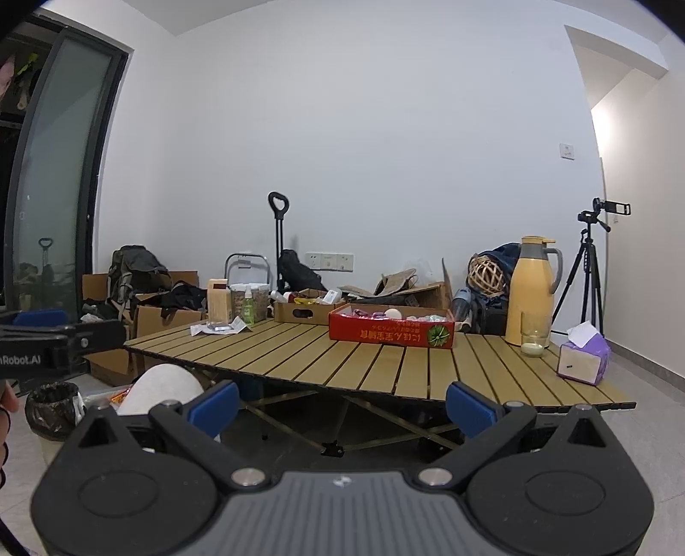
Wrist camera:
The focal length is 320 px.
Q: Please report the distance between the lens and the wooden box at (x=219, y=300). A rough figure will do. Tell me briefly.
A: About 101 cm.
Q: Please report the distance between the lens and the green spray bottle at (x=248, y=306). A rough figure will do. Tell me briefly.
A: About 102 cm.
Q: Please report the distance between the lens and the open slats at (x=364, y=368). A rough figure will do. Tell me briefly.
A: About 64 cm.
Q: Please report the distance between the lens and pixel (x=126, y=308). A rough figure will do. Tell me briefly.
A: About 142 cm.
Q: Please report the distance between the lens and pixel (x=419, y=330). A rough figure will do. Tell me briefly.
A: About 79 cm.
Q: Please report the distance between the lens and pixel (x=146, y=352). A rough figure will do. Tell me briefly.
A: About 67 cm.
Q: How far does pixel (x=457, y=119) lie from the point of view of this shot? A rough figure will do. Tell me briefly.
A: Maybe 139 cm.
